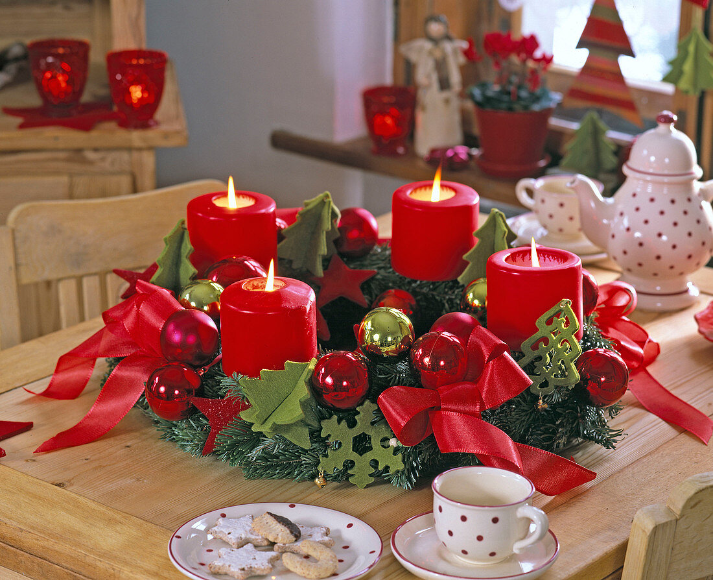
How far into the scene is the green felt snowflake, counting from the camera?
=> 46.5in.
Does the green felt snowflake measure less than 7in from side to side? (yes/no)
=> Yes.
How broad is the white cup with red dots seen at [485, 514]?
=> 3.5in.
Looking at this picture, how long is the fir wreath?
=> 16.5in.
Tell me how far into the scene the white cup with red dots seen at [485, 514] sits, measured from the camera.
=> 40.6in.
